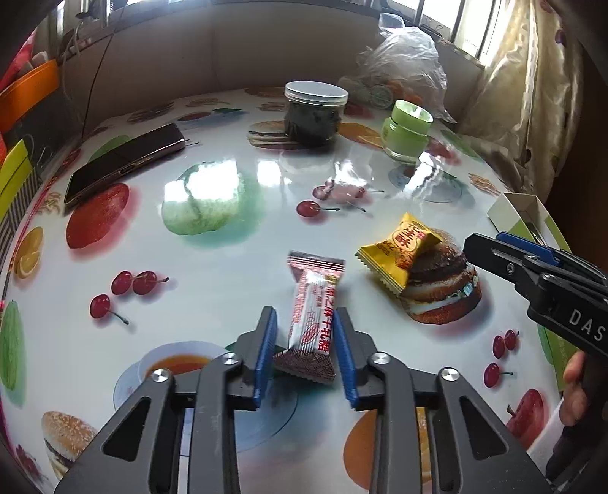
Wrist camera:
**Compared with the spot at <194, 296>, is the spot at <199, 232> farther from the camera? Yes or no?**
Yes.

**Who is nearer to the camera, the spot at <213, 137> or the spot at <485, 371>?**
The spot at <485, 371>.

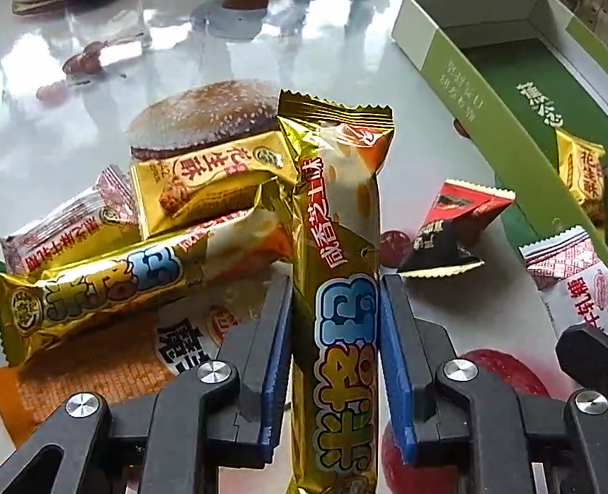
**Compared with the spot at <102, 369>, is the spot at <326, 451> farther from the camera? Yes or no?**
No.

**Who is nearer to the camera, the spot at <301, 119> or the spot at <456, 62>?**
The spot at <301, 119>.

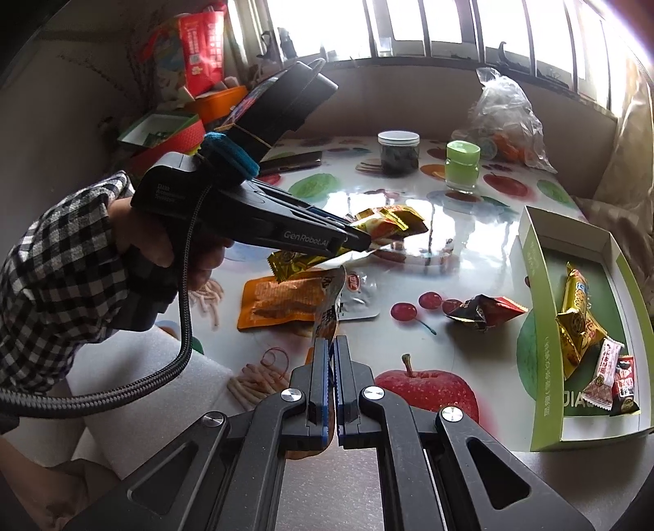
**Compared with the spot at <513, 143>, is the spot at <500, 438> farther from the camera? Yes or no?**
No.

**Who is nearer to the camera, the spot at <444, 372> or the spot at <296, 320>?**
The spot at <444, 372>.

